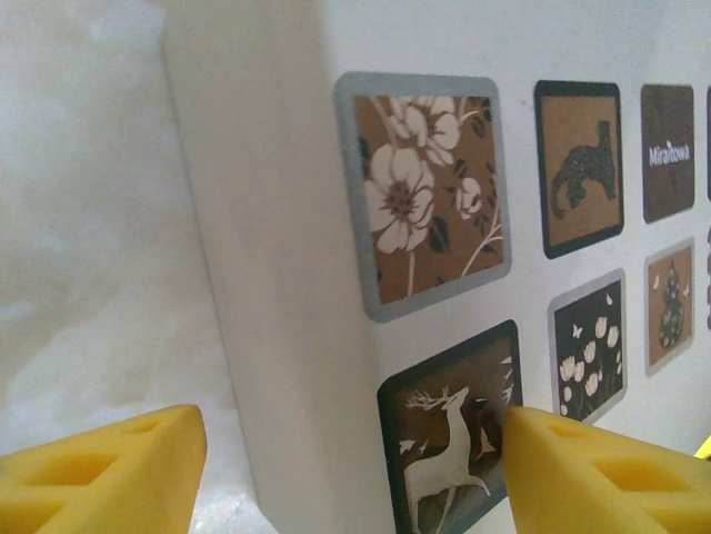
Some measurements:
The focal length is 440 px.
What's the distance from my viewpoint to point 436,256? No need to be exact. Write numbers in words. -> eight centimetres
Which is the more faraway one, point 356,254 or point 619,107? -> point 619,107
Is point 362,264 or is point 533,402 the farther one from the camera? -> point 533,402
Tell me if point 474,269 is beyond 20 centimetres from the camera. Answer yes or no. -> no
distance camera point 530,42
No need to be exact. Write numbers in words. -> nine centimetres
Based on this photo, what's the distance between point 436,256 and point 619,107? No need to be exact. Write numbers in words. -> seven centimetres
